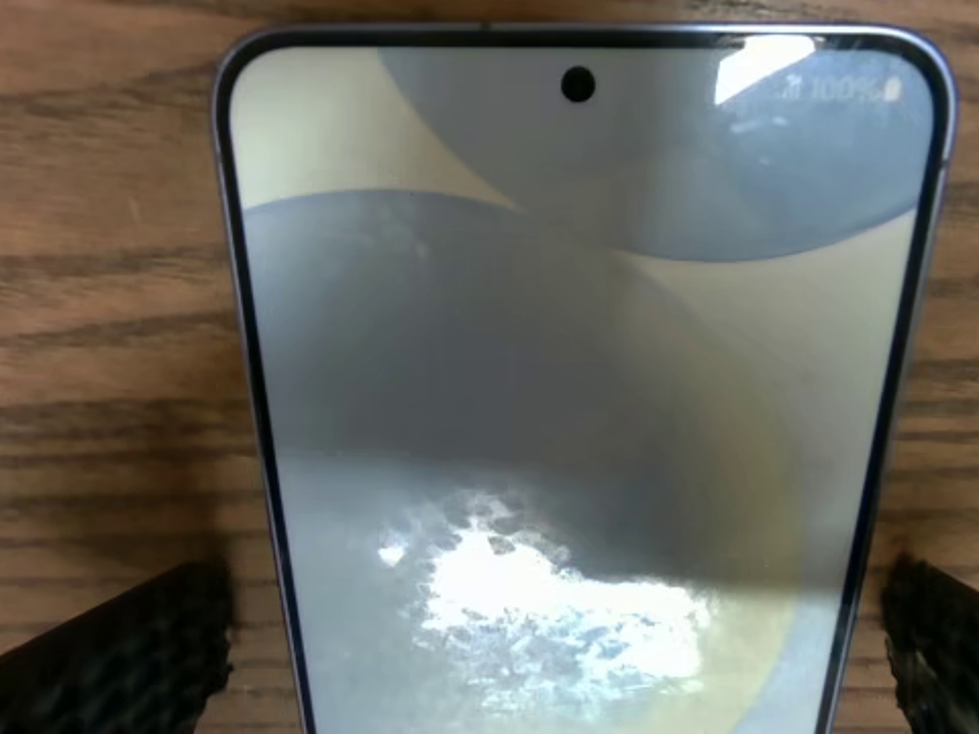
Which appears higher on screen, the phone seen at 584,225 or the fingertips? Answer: The phone seen at 584,225
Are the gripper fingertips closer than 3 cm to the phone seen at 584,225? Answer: No
